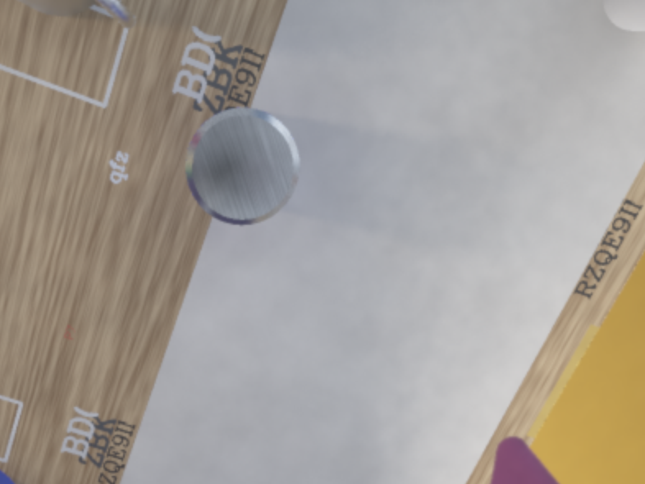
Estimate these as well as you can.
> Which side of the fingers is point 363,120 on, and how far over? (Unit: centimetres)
10.1 cm right.
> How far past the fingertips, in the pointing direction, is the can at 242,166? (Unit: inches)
10.7 in.
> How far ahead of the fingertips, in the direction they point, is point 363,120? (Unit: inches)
15.6 in.
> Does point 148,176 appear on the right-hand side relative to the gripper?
No.
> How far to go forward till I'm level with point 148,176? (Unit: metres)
0.394 m.
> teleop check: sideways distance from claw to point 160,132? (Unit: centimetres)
5.0 cm left.
